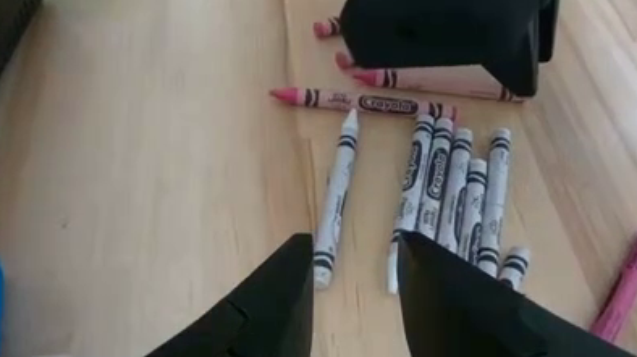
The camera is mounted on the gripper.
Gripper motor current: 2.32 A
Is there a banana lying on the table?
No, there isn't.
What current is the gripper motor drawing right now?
The gripper motor is drawing 2.32 A.
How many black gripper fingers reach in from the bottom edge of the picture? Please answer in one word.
Two
How far forward, along the gripper's axis, is the lone magenta crayon at pixel (x=628, y=278) from the tips of the jaws?
8.5 centimeters in the pointing direction.
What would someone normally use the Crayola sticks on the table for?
Drawing and coloring
